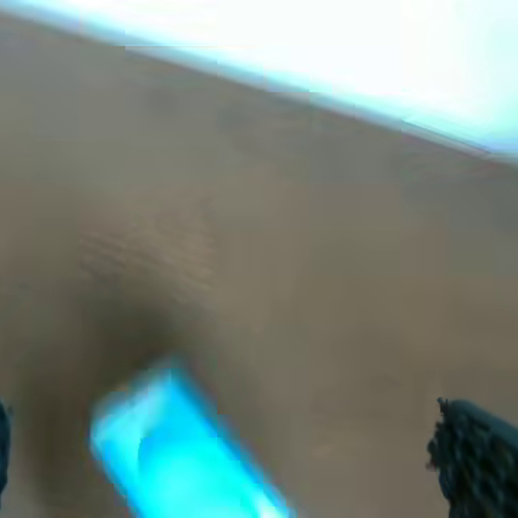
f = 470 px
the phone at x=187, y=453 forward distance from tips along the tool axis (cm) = 14
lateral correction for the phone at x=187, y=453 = left
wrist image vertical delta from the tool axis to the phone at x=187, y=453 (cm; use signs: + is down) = +17
